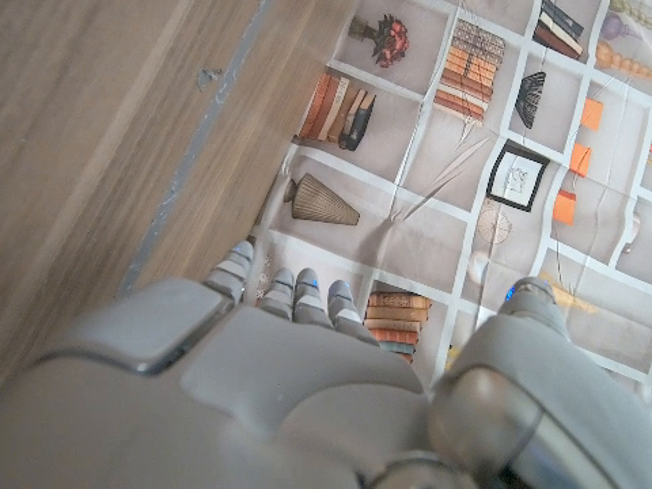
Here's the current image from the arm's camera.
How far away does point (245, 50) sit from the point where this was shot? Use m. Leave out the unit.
0.279
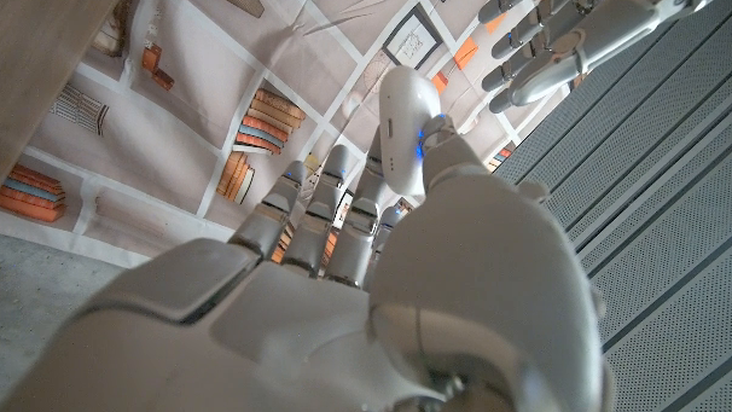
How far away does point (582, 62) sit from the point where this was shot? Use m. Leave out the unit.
0.193
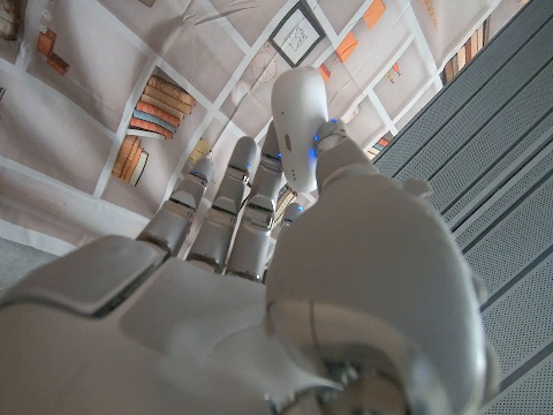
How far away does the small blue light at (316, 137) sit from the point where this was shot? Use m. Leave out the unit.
0.135
